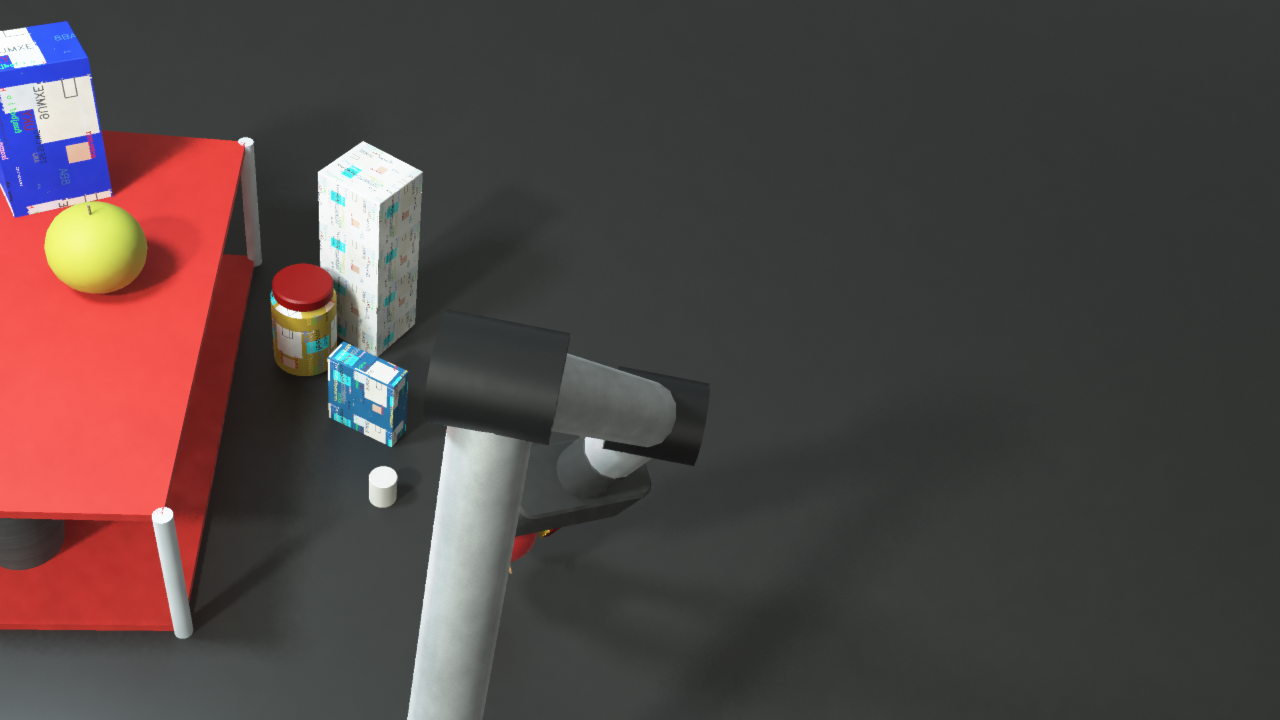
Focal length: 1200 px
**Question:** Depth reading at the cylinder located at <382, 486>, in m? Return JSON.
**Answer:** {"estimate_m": 1.16}

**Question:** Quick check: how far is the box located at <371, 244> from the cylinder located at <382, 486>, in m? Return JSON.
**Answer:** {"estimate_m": 0.24}

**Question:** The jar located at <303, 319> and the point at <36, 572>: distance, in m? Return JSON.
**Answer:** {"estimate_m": 0.34}

